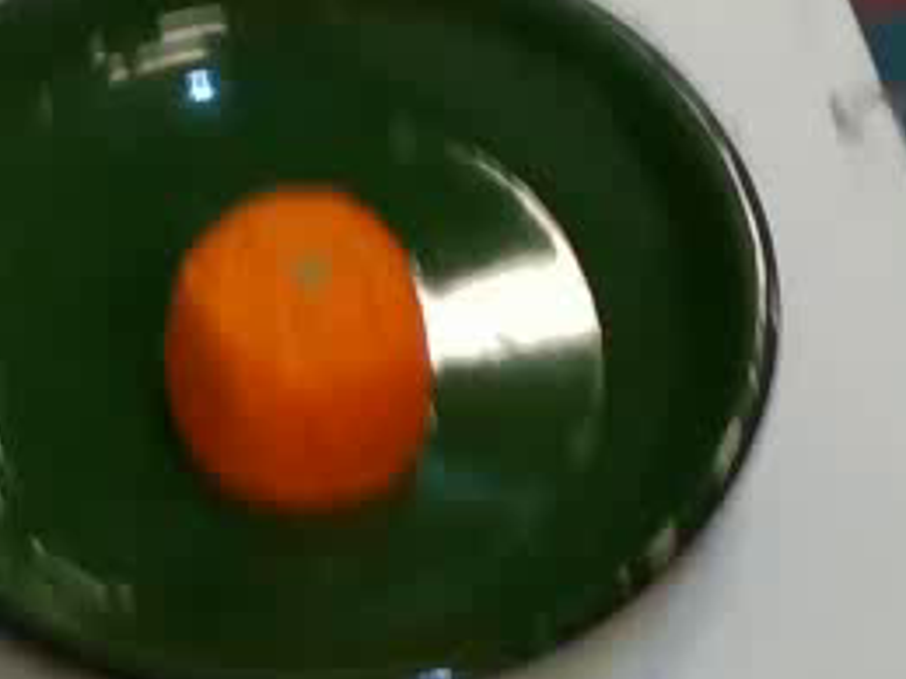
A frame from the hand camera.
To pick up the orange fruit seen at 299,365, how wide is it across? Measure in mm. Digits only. 60
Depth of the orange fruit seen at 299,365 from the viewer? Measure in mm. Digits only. 463
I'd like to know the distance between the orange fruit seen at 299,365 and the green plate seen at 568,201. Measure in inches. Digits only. 4.4
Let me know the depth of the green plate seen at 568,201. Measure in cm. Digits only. 53.7
